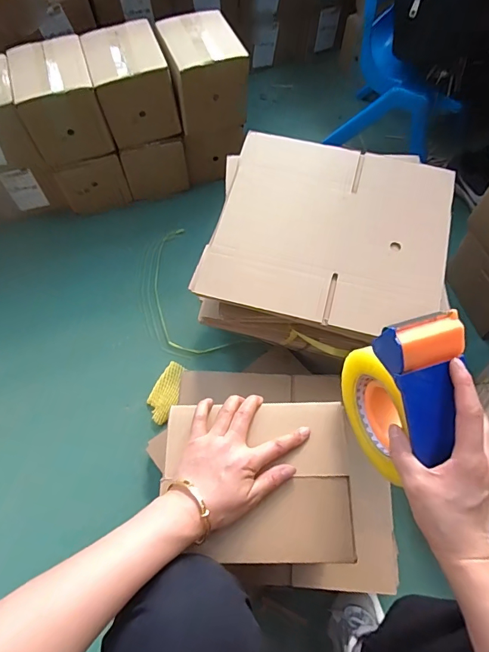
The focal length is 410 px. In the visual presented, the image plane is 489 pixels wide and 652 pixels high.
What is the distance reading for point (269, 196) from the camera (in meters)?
0.639

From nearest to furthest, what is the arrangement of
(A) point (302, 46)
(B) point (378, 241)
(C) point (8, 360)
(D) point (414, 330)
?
(D) point (414, 330) < (B) point (378, 241) < (C) point (8, 360) < (A) point (302, 46)

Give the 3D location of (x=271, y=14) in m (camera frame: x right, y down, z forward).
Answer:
(0.078, -0.896, 1.192)

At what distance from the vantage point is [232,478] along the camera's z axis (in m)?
0.391

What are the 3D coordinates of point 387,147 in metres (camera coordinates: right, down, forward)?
(0.403, -0.503, 1.168)

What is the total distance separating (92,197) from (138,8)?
48.5 centimetres

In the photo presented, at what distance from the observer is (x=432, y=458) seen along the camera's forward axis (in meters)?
0.327

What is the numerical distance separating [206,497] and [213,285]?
30.3 cm

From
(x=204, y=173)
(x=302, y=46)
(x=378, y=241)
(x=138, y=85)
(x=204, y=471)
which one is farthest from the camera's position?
(x=302, y=46)

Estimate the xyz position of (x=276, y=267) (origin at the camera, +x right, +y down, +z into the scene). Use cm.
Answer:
(4.7, -8.6, 60.9)

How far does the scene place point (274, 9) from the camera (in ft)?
3.882

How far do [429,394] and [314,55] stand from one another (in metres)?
1.378

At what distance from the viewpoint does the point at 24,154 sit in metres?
0.901

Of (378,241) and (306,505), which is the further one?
(378,241)

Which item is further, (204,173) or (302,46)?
(302,46)

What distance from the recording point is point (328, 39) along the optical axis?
1.316 metres

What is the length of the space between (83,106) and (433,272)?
2.453ft

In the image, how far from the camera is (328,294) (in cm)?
58.5

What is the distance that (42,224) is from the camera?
1.046 metres

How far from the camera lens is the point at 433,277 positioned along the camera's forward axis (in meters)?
0.591

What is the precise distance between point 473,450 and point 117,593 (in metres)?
0.295

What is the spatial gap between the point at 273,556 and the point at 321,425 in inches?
5.36
